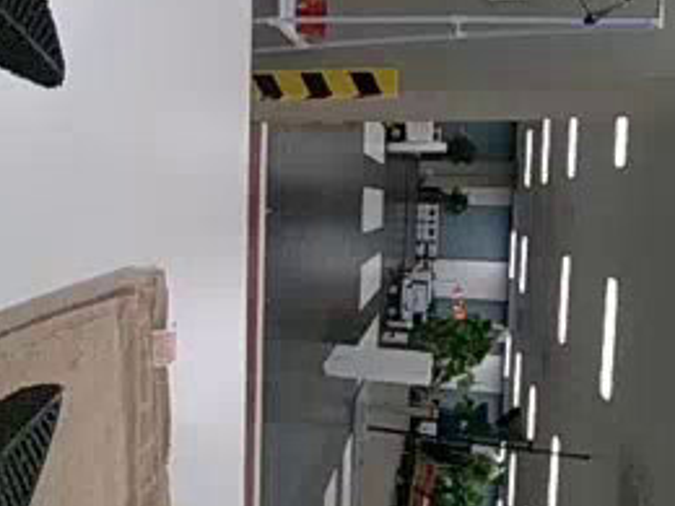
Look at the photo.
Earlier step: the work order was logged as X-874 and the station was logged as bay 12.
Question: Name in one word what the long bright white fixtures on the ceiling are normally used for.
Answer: Lighting

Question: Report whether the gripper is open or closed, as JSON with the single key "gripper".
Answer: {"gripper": "open"}

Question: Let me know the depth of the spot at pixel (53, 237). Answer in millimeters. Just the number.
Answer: 287

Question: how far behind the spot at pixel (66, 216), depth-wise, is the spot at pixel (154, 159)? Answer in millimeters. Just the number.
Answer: 85

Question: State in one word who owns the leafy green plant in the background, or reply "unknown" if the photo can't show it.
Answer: Unknown

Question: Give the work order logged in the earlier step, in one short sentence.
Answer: The work order was logged as X-874.

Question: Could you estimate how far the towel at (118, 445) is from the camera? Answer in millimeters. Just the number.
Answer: 351

